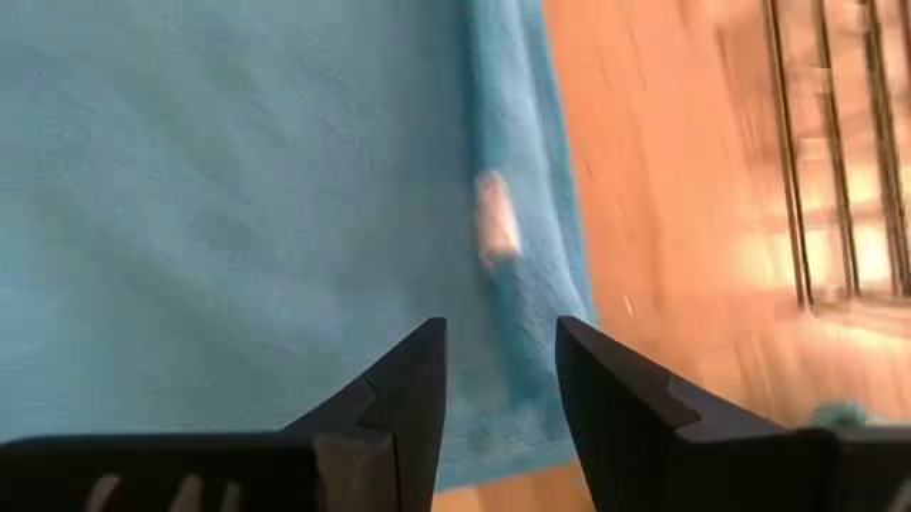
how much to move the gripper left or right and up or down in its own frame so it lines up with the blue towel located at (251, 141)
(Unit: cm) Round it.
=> Move the gripper 7 centimeters to the left and 4 centimeters up.
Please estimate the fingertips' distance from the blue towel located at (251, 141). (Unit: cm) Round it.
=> That's about 9 centimeters.
